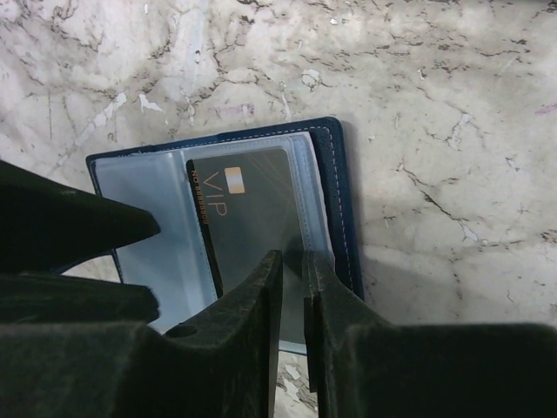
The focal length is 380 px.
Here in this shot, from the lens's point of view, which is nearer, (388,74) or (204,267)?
(388,74)

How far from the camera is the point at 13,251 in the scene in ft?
0.547

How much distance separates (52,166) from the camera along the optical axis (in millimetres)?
272

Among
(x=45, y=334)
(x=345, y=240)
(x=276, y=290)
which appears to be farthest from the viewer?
(x=345, y=240)

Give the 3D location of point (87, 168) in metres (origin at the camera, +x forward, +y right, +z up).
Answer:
(0.247, -0.119, 0.025)

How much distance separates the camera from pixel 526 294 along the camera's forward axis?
0.115 meters

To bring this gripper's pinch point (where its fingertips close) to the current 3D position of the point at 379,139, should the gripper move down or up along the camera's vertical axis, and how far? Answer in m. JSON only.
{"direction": "up", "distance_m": 0.044}

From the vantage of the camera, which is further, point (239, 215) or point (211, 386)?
point (239, 215)

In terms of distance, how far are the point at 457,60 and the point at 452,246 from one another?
0.061 metres

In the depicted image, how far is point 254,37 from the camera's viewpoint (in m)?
0.155

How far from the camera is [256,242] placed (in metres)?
0.167

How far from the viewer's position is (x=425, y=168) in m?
0.126

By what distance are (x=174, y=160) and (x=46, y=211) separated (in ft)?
0.183

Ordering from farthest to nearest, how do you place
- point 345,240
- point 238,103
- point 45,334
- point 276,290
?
1. point 238,103
2. point 345,240
3. point 276,290
4. point 45,334

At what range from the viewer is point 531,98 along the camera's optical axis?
10.4cm

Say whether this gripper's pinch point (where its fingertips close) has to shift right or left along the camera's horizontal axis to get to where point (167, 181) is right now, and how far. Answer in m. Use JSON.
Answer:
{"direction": "left", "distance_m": 0.060}

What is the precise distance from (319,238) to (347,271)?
17 mm

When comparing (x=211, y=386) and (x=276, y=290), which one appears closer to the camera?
(x=211, y=386)

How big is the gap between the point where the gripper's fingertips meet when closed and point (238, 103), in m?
0.072

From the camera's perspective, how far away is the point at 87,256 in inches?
6.98

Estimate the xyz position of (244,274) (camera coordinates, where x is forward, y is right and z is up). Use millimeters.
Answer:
(176, -15, -30)

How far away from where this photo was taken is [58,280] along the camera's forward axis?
127 mm

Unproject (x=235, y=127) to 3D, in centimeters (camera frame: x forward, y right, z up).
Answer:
(17.1, -1.9, 3.6)

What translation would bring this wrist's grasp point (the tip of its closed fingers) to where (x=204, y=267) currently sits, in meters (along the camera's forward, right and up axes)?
(0.040, -0.043, -0.009)

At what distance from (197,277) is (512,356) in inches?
6.85

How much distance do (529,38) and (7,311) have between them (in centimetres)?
17.7

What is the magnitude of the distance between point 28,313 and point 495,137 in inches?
6.21
